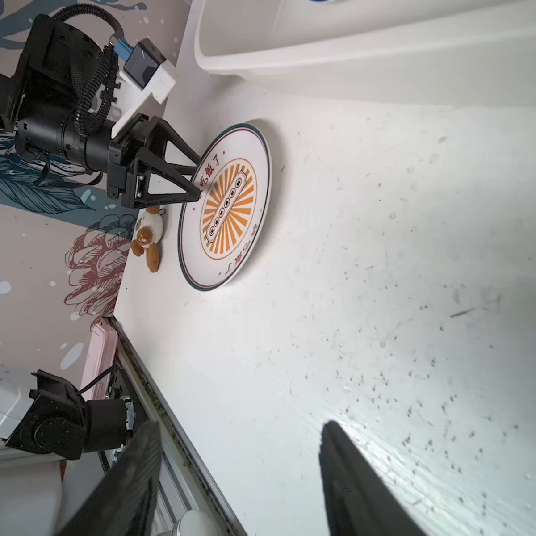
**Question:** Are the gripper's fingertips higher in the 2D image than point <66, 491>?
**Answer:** yes

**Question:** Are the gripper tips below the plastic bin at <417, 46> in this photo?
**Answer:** yes

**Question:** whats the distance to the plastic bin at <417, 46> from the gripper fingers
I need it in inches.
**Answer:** 5.3

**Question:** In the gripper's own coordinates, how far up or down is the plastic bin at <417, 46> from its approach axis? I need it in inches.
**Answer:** 4.1 up

